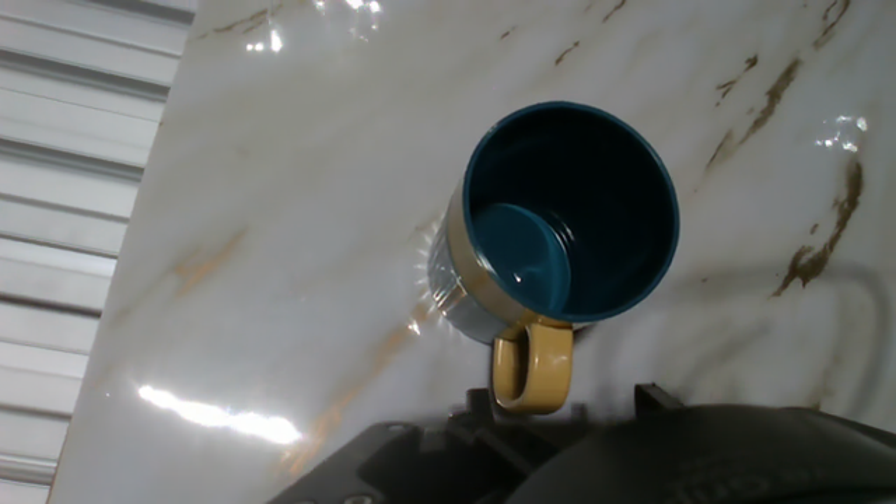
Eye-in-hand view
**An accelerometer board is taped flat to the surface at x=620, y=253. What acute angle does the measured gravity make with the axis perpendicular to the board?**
86 deg.

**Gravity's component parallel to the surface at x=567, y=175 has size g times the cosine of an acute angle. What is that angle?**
3 deg.

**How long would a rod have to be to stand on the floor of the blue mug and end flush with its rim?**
104 millimetres.

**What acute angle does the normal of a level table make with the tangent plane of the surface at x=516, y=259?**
87 deg.

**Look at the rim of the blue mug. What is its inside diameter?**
78 millimetres.

